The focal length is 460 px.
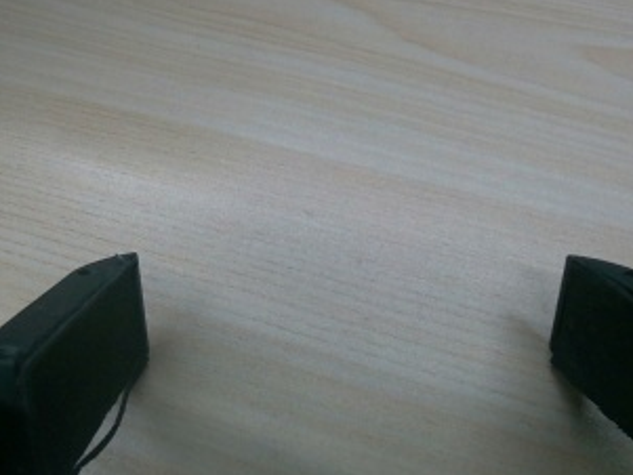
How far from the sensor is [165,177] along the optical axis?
122mm

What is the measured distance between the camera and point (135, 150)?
0.413ft

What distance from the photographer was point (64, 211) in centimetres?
11.6

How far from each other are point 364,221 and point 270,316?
3.4 cm

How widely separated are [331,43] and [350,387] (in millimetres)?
107

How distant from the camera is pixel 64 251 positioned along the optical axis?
0.11 meters

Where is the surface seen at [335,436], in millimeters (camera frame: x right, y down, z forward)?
(4, 40, 92)

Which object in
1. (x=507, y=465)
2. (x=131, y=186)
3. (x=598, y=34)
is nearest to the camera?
(x=507, y=465)

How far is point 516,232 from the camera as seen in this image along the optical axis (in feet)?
0.38

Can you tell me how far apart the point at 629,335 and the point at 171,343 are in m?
0.09

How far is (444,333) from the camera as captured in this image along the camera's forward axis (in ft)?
0.33

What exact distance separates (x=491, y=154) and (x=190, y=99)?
8.7 centimetres

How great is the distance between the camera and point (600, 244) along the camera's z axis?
4.45 inches

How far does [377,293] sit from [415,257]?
1.3 centimetres

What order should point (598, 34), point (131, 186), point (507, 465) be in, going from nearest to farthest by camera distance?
point (507, 465) < point (131, 186) < point (598, 34)

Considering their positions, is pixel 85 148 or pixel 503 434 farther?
pixel 85 148

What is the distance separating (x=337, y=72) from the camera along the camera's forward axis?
0.461 ft

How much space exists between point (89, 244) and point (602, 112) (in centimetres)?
14.6

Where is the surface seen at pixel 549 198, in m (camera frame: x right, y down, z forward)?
(0.061, -0.010, 0.119)

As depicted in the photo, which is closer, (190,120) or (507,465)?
(507,465)

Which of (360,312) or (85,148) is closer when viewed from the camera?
(360,312)

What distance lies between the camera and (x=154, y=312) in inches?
4.07

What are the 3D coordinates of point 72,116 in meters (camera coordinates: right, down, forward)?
(-0.071, -0.035, 0.132)
